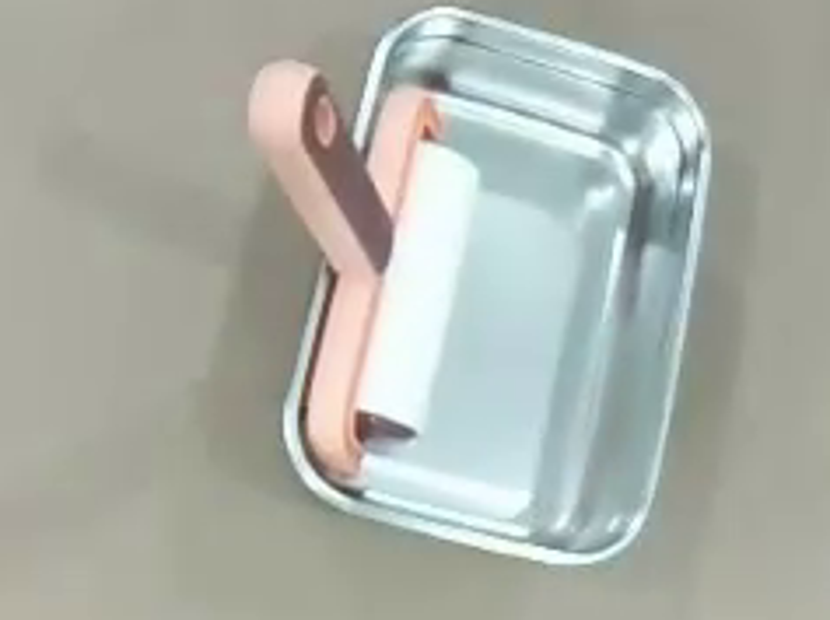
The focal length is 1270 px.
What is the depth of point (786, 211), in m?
0.512
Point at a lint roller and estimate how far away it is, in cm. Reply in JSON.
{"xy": [362, 362], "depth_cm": 41.6}
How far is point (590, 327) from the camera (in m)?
0.485
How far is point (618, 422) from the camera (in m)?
0.457
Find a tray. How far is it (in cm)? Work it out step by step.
Pixel: (534, 464)
Edge pixels: (447, 536), (572, 43)
Size in the image = sqrt((572 - 447)^2 + (536 - 43)^2) = 509 px
Physical size ≈ 18.6 cm
Distance = focal length * physical size / size in the image = 1270 * 18.6 / 509 = 46.4 cm
